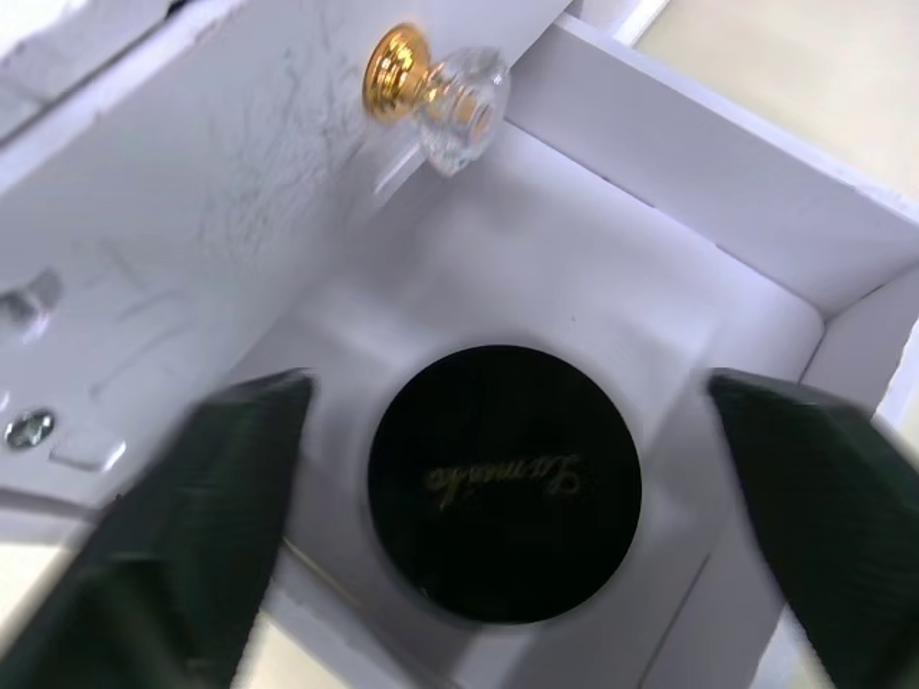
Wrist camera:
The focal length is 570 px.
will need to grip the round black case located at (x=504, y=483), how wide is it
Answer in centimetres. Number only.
5.1
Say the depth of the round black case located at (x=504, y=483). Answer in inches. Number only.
4.2
